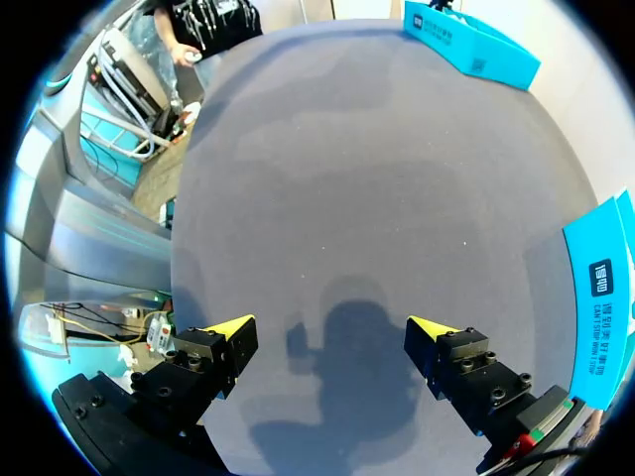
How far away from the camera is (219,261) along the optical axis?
24.1 centimetres

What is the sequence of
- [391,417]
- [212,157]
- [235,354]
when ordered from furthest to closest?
[212,157] → [391,417] → [235,354]

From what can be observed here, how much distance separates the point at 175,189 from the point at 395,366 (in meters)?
1.792

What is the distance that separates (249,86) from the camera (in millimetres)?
346

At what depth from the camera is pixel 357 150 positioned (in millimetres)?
259

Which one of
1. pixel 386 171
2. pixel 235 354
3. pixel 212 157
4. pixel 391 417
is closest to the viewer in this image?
pixel 235 354

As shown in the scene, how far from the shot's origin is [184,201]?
27.8cm

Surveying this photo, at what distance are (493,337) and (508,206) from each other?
17.9 centimetres

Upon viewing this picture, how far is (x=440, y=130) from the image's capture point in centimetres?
25.7

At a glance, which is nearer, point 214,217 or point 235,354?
point 235,354

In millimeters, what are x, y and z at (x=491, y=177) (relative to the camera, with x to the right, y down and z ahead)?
(234, -98, 228)

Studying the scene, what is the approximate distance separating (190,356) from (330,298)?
16.3 centimetres

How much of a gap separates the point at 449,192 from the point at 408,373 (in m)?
0.220

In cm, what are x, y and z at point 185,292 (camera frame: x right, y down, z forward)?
(-20.6, 6.8, 23.6)

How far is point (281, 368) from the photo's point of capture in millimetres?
200

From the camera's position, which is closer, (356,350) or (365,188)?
(356,350)

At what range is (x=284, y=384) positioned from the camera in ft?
0.637

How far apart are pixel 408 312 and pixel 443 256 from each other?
0.244ft

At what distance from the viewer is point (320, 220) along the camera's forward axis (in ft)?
0.784

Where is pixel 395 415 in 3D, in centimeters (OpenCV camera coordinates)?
(7.2, 19.4, 17.0)

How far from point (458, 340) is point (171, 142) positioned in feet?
8.170

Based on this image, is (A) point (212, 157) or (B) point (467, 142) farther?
(A) point (212, 157)

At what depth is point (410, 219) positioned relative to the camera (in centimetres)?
22.7
